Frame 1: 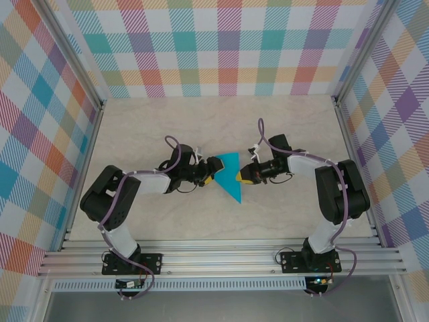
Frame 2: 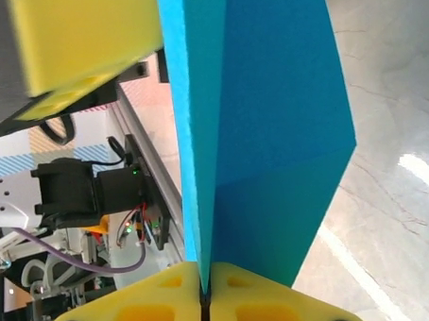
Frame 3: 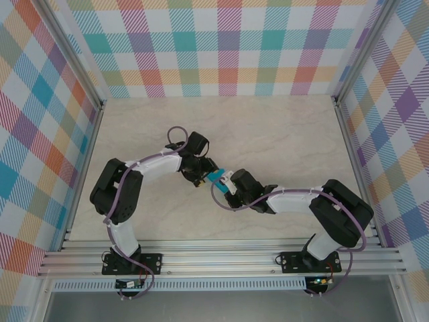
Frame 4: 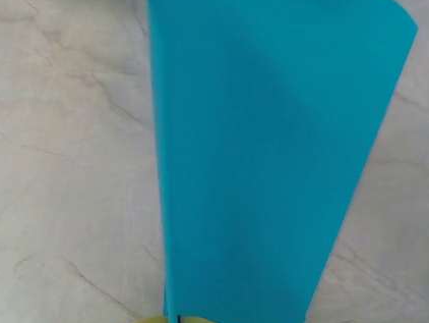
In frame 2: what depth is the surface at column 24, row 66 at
93 mm
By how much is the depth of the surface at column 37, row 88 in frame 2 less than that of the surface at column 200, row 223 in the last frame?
22 mm
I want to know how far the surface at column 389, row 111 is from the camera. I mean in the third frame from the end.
151 mm
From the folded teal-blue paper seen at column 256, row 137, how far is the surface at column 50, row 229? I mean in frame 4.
68 mm
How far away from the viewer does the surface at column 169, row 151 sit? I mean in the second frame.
427 mm
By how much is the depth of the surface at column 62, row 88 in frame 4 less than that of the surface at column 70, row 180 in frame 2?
346 mm
